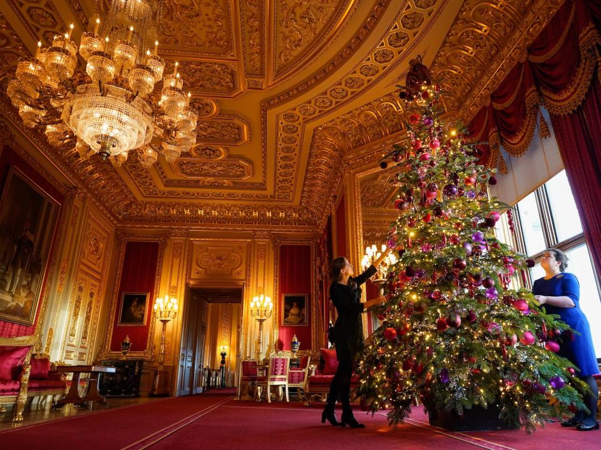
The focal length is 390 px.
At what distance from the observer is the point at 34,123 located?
4.41 m

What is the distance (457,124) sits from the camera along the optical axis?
11.0 ft

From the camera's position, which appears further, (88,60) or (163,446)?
(88,60)

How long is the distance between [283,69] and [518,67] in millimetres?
3207

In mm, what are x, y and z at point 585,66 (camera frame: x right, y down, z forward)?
(2552, -1423, 3453)

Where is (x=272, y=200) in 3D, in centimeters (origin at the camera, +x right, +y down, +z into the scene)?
(-75, -64, 1018)

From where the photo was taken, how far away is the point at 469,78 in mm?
5508

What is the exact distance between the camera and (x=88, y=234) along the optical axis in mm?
8891

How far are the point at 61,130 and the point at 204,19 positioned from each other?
2.33 meters

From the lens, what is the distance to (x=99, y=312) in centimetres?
937

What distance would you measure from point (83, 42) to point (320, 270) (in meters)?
7.02

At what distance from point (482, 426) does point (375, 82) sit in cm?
500

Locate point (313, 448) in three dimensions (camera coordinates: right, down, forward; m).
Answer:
(0.08, 1.26, 2.16)

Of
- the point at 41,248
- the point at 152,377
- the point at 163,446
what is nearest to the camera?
the point at 163,446

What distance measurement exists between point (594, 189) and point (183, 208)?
29.8 feet

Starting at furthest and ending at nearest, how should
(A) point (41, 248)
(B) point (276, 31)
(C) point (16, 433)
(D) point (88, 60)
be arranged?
(A) point (41, 248), (B) point (276, 31), (D) point (88, 60), (C) point (16, 433)

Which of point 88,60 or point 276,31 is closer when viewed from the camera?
point 88,60

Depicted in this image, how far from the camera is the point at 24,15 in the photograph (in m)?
4.98

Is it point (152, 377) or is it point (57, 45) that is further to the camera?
point (152, 377)

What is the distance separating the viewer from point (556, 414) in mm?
2475

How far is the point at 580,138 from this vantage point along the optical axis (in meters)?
3.62

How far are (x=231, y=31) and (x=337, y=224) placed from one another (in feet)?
14.4

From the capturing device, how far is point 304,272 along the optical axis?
1039cm
